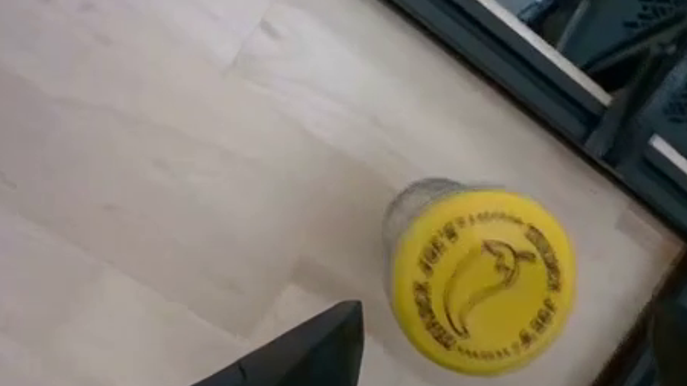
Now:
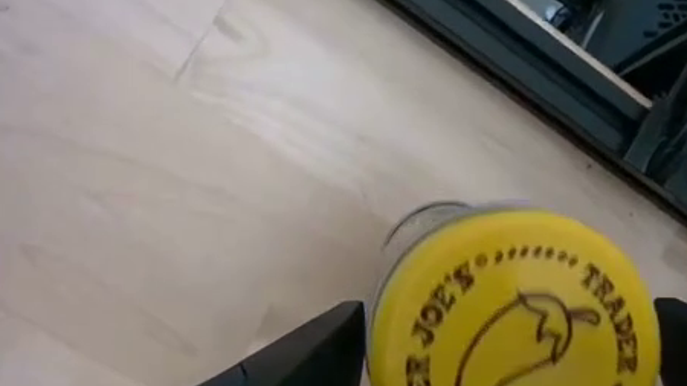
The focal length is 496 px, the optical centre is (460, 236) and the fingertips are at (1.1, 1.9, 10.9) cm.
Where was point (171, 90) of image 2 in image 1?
[223, 80]
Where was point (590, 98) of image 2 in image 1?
[560, 95]
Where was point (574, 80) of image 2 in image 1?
[548, 81]
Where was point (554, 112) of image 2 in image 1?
[531, 106]
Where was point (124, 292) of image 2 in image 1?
[184, 243]
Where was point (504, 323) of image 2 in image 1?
[474, 261]
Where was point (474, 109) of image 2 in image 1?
[466, 100]
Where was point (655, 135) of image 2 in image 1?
[612, 127]
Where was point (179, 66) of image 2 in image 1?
[229, 61]
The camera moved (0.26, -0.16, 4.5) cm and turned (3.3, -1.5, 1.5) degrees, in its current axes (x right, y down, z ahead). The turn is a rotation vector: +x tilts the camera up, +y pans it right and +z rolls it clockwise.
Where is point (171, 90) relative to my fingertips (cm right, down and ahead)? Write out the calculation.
Match in image 1: (223, 80)
Lens distortion: small
Corrected for the turn = (223, 80) rotated by (-3.3, 1.5, -1.5) degrees = (239, 118)
Shift in x = 239 − 171 = 68 px
Pixels from centre = 239 − 460 = -221 px
Depth = (focal length × move right − pixels from centre × move ahead) / shift = (496 × 0.26 − (-221) × 4.5) / 68 = (128.96 − (-994.5)) / 68 = 1123.46 / 68 = 16.5 cm
Right of the camera = (x − centre x) × depth / focal length = (171 − 460) × 16.5 / 496 = -9.6 cm
Down from the camera = (y − centre y) × depth / focal length = (90 − 236) × 16.5 / 496 = -4.9 cm
From the fingertips = (right, down, depth) − fingertips = (-9.6, -4.9, 16.5) − (1.1, 1.9, 10.9) = (-10.7, -6.8, 5.6) cm
Would the fingertips close on that exact spot? no
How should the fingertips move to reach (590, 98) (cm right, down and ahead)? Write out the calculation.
Match in image 1: (560, 95)
Lens distortion: small
Corrected for the turn = (560, 95) rotated by (-3.3, 1.5, -1.5) degrees = (569, 122)
Shift in y = 122 − 98 = 24 px
Pixels from centre = 122 − 236 = -114 px
Depth = (focal length × move down − pixels from centre × move ahead) / shift = (496 × (-0.16) − (-114) × 4.5) / 24 = (-79.36 − (-513)) / 24 = 433.64 / 24 = 18.1 cm
Right of the camera = (x − centre x) × depth / focal length = (590 − 460) × 18.1 / 496 = 4.7 cm
Down from the camera = (y − centre y) × depth / focal length = (98 − 236) × 18.1 / 496 = -5.0 cm
From the fingertips = (right, down, depth) − fingertips = (4.7, -5.0, 18.1) − (1.1, 1.9, 10.9) = (3.6, -6.9, 7.2) cm
Would the fingertips close on that exact spot? no
